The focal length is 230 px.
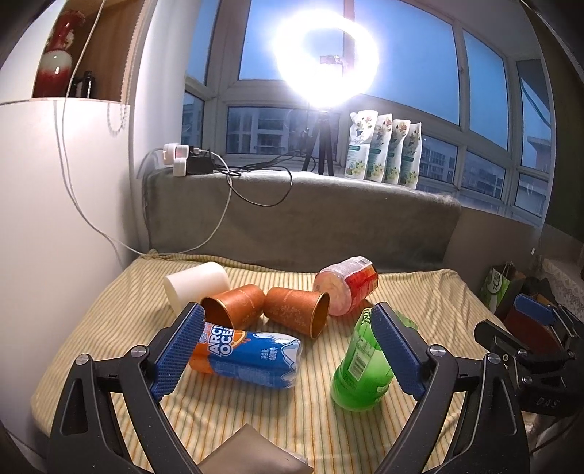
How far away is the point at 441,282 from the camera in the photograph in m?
0.443

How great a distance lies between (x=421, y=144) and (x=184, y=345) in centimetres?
76.0

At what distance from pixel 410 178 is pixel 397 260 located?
29.6 centimetres

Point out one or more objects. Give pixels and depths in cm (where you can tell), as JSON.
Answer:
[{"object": "green cup", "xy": [361, 368], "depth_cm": 17.2}, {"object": "red cup", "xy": [292, 308], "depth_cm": 29.9}, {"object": "blue-orange cup", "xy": [245, 356], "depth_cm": 21.0}, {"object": "white cabinet", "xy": [55, 219]}, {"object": "white cup", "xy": [195, 287], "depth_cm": 30.8}]

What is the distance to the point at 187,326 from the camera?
8.7 cm

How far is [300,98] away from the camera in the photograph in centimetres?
104.7

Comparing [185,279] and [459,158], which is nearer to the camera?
[185,279]

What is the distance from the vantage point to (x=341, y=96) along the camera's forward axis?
47.3 cm

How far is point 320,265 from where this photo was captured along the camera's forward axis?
53.4cm

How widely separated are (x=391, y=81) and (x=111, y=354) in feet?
5.435

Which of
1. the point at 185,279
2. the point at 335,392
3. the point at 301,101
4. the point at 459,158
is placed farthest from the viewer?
the point at 459,158

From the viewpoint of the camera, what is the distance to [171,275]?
30.5cm

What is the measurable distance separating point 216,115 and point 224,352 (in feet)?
3.914

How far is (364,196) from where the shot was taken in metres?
0.482

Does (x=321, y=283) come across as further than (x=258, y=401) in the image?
Yes

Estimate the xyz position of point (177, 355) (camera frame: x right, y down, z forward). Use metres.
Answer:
(-0.045, 0.046, 0.076)

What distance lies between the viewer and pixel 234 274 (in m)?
0.451

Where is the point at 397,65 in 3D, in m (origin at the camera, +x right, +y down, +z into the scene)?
(0.687, -1.114, 0.953)
